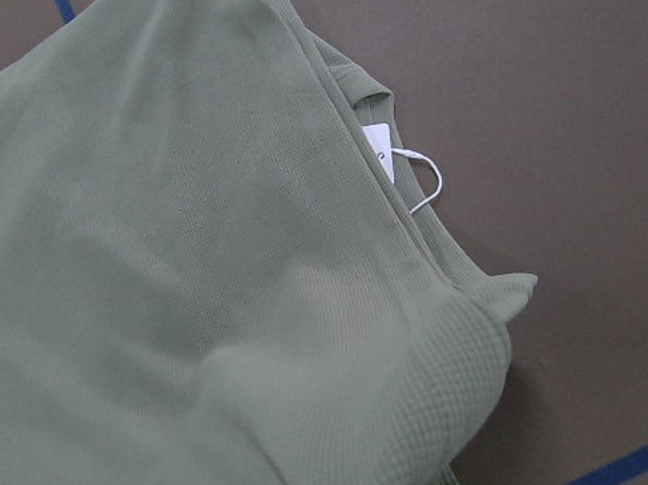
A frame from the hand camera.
By my estimate, the spot at pixel <44, 431> is 350 mm from the camera.
A straight line from the spot at pixel <433, 239> to the spot at pixel <180, 346> would be 151 mm long.
From the spot at pixel <520, 358> to the spot at pixel <44, 431> it is 268 mm.
The spot at pixel <520, 358> is at a depth of 320 mm.
The camera is separated from the spot at pixel <433, 83> by 366 mm.
By my estimate, the spot at pixel <180, 346> is 338 mm from the camera.
The camera sees the spot at pixel <433, 239> at a depth of 341 mm.
